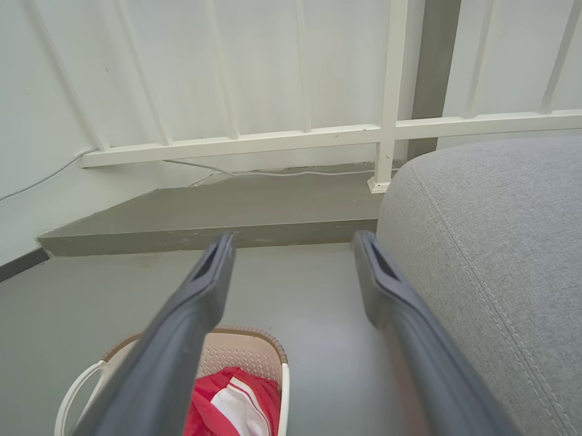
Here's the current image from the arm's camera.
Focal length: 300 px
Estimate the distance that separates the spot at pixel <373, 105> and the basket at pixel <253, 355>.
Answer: Straight line: 83.6 cm.
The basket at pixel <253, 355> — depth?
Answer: Maybe 45.9 cm.
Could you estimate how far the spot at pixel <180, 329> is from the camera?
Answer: 6.9 cm or so.
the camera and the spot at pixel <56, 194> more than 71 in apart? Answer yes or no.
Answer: No
